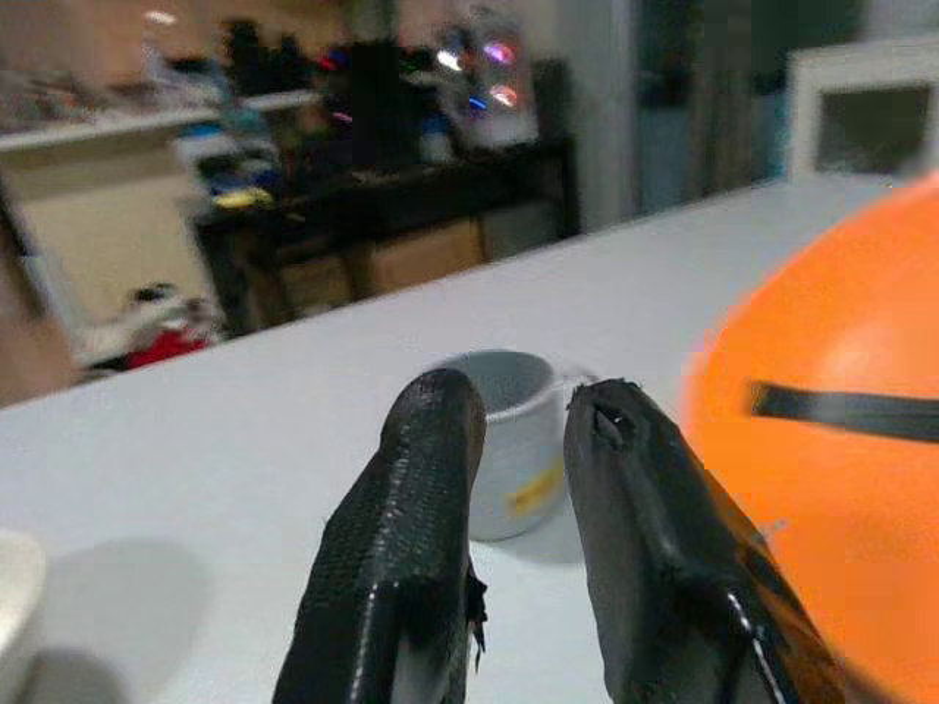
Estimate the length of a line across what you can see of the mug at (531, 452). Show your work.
Real span ≈ 9.9 cm
Opposite edges: (514, 350), (543, 522)
Span in the image = √((543 - 514)² + (522 - 350)²) = 174 px
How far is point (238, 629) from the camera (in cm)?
30.5
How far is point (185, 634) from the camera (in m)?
0.31
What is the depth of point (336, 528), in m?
0.07
